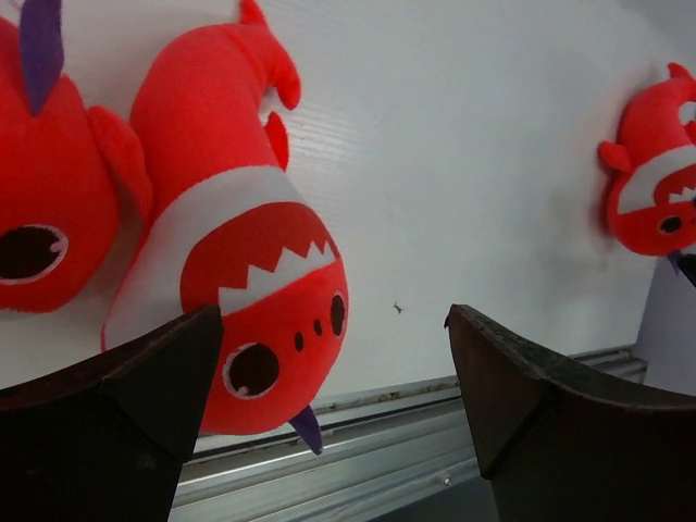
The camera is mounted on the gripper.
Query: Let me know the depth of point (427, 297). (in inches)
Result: 14.6 in.
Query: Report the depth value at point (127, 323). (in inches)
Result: 6.2 in.
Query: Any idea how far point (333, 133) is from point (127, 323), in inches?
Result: 7.1 in.
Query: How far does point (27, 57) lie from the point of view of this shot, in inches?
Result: 4.8 in.
